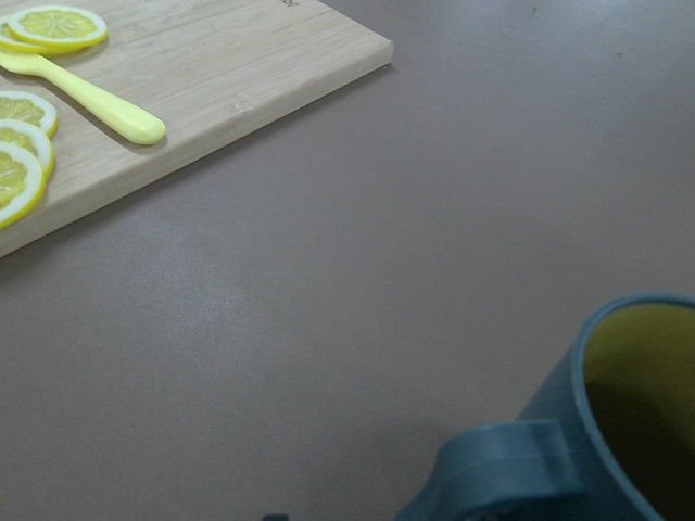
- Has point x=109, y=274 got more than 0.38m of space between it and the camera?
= No.
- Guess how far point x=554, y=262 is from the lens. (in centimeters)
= 27.8
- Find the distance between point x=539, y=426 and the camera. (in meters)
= 0.119
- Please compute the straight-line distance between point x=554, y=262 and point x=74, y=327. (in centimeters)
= 24.2
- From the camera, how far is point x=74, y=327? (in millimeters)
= 220
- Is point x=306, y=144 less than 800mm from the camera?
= Yes.
